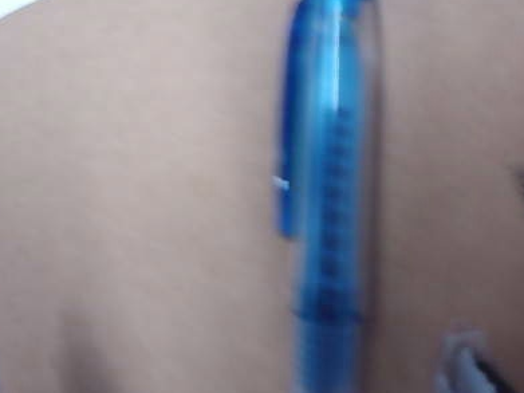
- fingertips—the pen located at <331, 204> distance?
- 1.4 in
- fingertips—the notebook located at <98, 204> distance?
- 2.0 in
